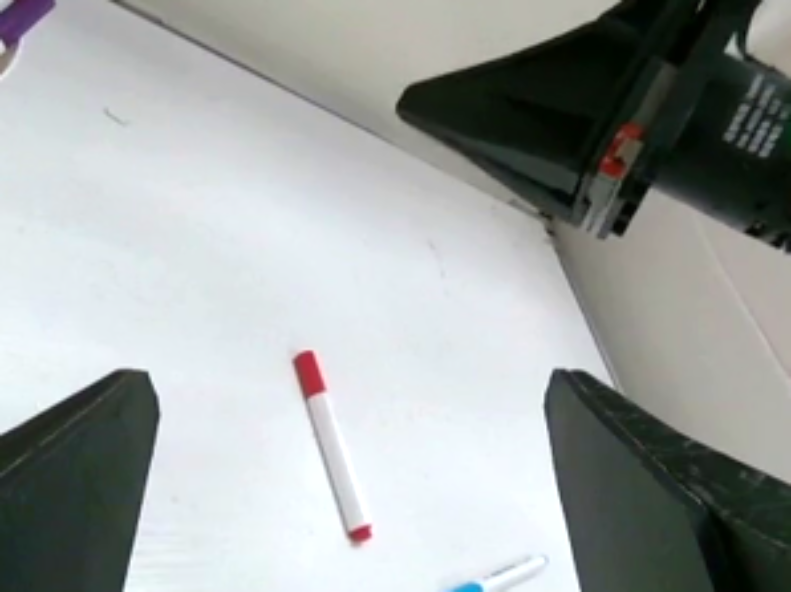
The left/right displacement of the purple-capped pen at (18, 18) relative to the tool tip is 5.9 inches to the left.
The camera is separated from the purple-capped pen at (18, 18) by 13.9 inches.
